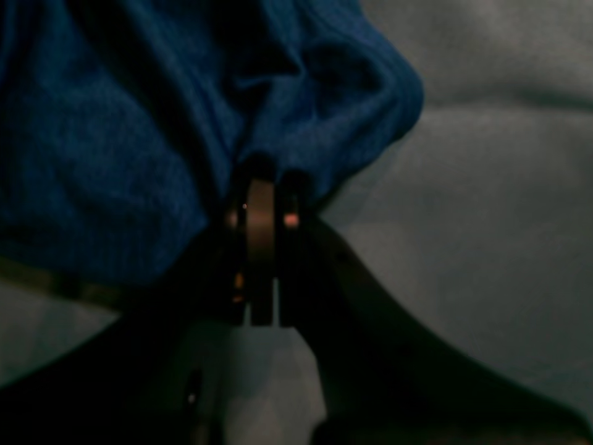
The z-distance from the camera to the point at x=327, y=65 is 12.5 cm.
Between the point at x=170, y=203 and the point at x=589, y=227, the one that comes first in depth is the point at x=170, y=203.
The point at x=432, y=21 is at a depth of 15.2 cm.
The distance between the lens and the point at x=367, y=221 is 13.9 cm.
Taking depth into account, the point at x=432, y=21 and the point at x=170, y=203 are 13.6 cm apart.
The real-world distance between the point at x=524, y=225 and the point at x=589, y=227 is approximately 2.8 cm.
